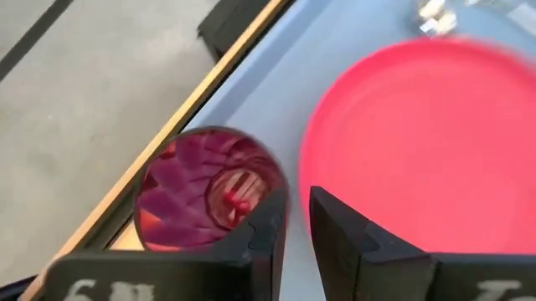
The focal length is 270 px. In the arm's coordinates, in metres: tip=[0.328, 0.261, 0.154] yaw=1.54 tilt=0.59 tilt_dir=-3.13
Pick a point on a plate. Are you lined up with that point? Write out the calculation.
Plate: at (418, 142)
Spot straight below the gripper: (287, 211)
Offset right in the image ≈ 0.116 m
Offset up in the image ≈ 0.060 m
Image right, in the arm's axes = (cos(yaw), sin(yaw)) = (cos(1.54), sin(1.54)) = (0.031, 1.000)
Image up, in the arm's axes = (-sin(yaw), cos(yaw)) = (-1.000, 0.031)
Move = offset right × image right + offset up × image up = 0.116 × (0.031, 1.000) + 0.060 × (-1.000, 0.031) = (-0.056, 0.118) m
Goal = tip + move = (0.328, 0.261) + (-0.056, 0.118) = (0.272, 0.379) m
Distance to move = √((-0.056)² + 0.118²) = 0.131 m
Lined up (within 0.02 m)? 0.131 ≥ 0.02, so no
